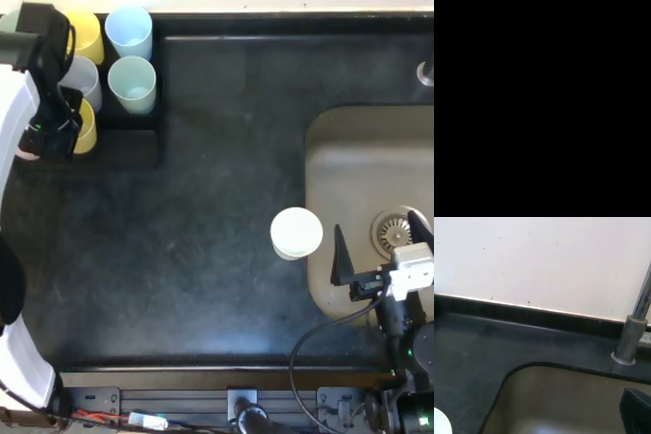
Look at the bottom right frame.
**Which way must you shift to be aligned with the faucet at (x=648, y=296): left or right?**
right

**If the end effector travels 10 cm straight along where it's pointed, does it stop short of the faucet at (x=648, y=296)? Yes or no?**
Yes

